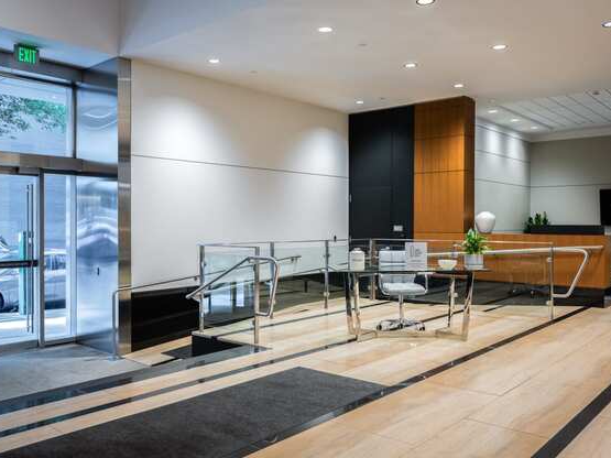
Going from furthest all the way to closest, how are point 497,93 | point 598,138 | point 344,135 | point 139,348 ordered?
point 598,138, point 344,135, point 497,93, point 139,348

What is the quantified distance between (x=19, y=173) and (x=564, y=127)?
452 inches

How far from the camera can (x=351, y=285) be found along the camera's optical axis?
18.0ft

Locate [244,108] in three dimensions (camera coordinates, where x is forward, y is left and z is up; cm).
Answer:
(826, 89, 179)

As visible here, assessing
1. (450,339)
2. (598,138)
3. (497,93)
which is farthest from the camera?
(598,138)

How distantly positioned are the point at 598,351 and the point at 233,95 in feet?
18.9

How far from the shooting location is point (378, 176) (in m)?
9.69

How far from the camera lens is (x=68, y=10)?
6.32m

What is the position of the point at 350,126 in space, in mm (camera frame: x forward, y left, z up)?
(10000, -818, 1861)

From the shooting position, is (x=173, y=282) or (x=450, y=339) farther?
(x=173, y=282)

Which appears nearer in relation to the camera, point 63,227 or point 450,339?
point 450,339

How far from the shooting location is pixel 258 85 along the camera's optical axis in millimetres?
8070

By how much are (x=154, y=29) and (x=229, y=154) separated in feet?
7.26

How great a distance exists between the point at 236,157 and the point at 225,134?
0.38 m

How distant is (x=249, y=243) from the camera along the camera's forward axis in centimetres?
811

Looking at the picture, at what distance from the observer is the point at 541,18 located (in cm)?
524

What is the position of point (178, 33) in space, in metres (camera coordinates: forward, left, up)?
(5.99, 1.35, 2.09)

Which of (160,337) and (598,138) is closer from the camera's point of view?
(160,337)

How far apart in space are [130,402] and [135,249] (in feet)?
11.8

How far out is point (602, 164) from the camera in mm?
13027

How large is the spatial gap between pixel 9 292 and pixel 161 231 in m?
2.02

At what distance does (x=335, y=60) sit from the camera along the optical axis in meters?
6.77

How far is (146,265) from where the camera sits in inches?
280
